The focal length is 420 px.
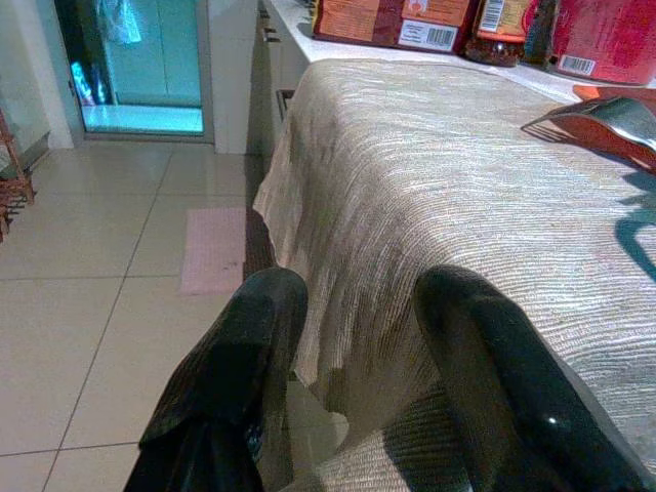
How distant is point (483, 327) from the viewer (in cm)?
7.1

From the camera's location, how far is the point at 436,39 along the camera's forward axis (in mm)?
462

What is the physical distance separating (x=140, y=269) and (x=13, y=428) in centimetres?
44.3

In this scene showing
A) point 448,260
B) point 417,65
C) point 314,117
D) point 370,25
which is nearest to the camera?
point 448,260

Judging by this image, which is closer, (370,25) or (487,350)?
(487,350)

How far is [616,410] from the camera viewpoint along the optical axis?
0.319 ft

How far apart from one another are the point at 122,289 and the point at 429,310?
1.084 metres

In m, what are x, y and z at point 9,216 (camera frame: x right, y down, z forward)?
(-0.934, -0.085, 1.190)

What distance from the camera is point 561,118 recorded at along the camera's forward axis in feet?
0.724

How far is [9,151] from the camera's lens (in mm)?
1169

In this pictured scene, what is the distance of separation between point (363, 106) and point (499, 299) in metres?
0.191

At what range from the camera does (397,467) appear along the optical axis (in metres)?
0.088

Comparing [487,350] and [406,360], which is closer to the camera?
[487,350]

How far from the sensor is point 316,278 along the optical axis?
0.222 meters

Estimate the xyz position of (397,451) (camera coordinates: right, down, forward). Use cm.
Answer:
(1.4, 4.5, 9.0)

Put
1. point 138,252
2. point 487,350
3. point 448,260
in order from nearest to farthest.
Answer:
point 487,350 → point 448,260 → point 138,252

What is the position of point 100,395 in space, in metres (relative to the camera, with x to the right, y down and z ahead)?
(-0.459, 0.295, 0.817)

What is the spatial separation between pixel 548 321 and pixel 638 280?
40 millimetres

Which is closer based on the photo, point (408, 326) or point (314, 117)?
point (408, 326)

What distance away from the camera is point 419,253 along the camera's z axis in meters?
0.126

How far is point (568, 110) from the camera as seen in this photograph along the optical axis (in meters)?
0.215

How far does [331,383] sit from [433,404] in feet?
0.341

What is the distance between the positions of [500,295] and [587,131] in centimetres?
17.4
